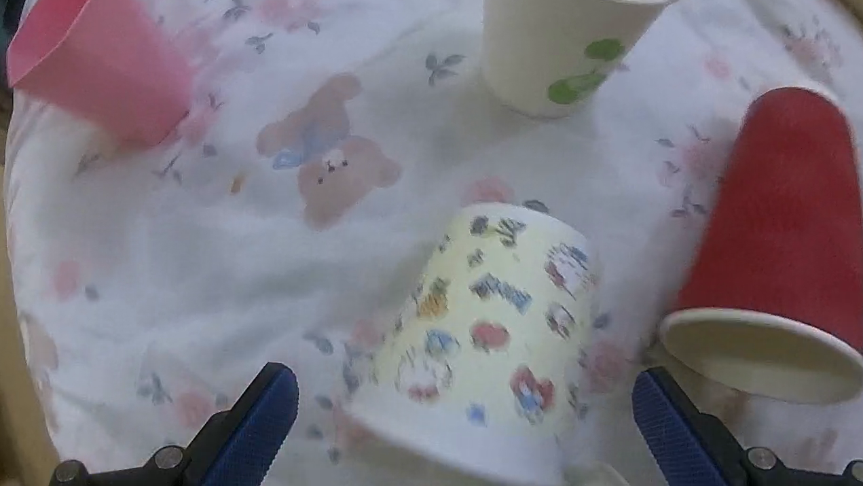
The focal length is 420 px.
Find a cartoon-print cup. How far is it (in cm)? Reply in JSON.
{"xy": [474, 375], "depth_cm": 9.2}
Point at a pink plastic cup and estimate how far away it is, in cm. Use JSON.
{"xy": [131, 90], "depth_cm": 12.4}
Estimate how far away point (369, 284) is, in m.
0.156
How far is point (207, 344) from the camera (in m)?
0.146
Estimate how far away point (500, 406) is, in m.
0.090
